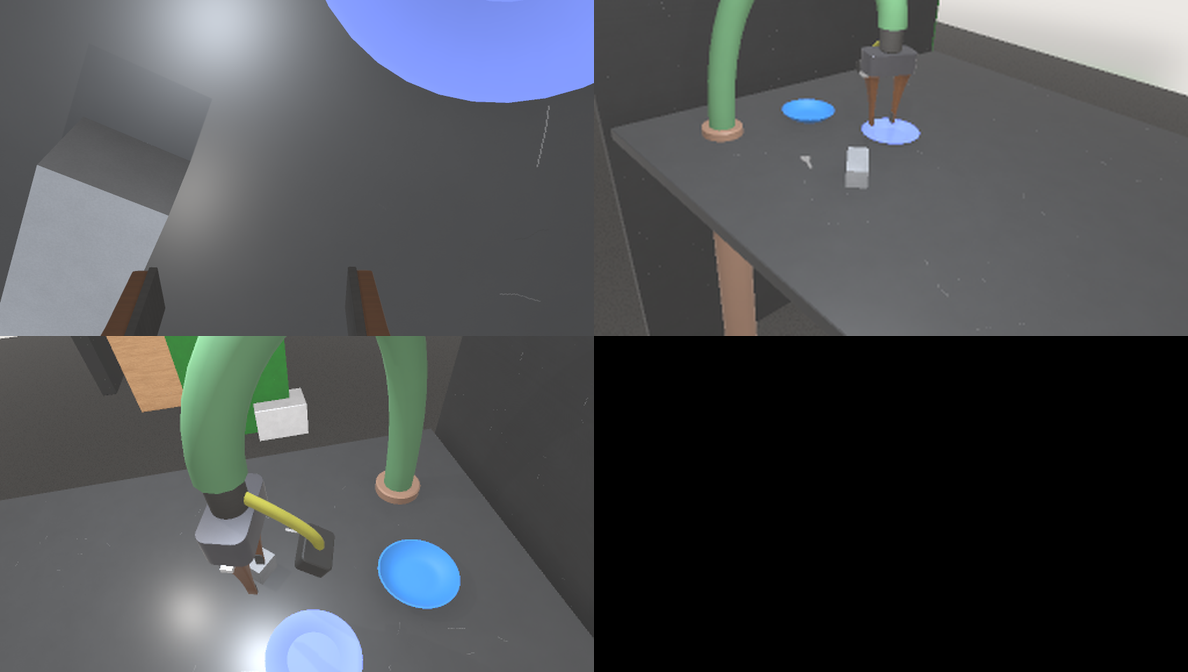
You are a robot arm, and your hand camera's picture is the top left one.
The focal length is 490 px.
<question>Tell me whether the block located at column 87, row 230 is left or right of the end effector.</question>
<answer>left</answer>
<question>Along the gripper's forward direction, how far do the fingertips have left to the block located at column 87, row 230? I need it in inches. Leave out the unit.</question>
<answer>1.8</answer>
